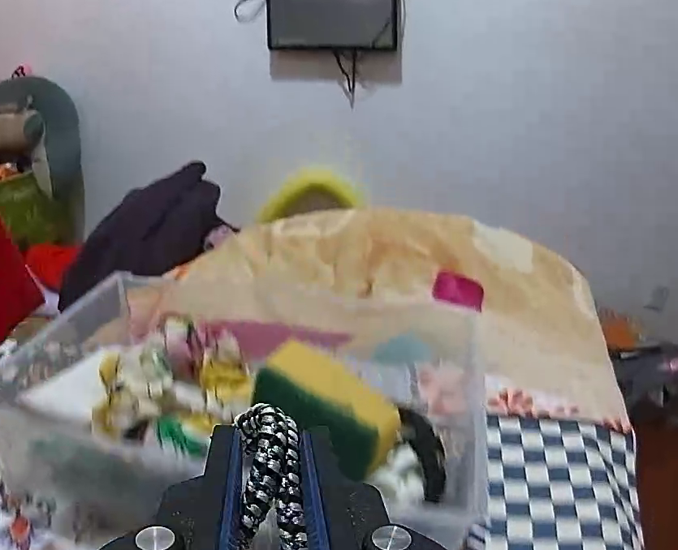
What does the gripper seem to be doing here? It seems to be holding a black-and-white braided cord over a clear plastic bin, perhaps to put it in or take it out.
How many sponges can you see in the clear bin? One
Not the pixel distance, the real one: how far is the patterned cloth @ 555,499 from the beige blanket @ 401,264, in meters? 0.59
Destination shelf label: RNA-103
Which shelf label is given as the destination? The destination shelf label is RNA-103.
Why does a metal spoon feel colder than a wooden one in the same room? Metal conducts heat away from your hand faster than wood does, so it feels colder.
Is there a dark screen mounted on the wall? Yes, a dark screen is mounted on the wall at the top of the view.
